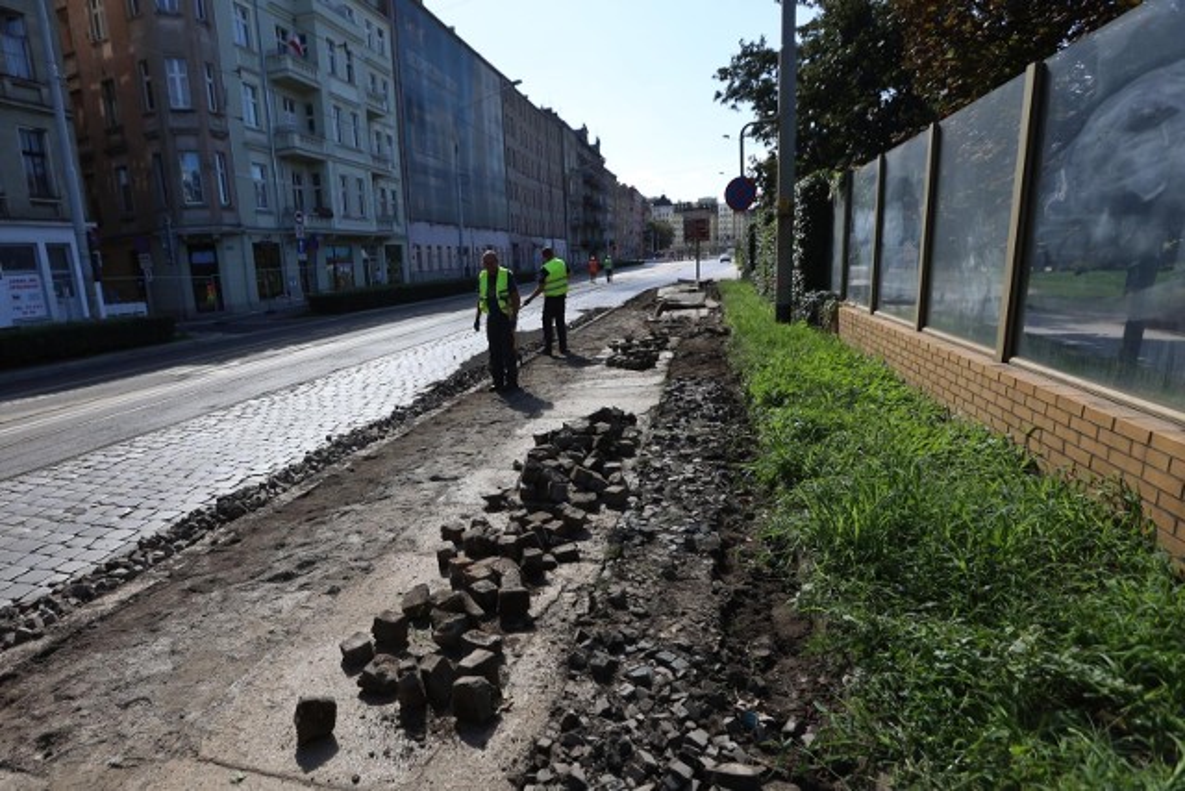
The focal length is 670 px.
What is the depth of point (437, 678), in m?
2.650
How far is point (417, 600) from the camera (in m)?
3.244
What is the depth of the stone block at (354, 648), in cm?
296.2
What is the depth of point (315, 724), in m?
2.498
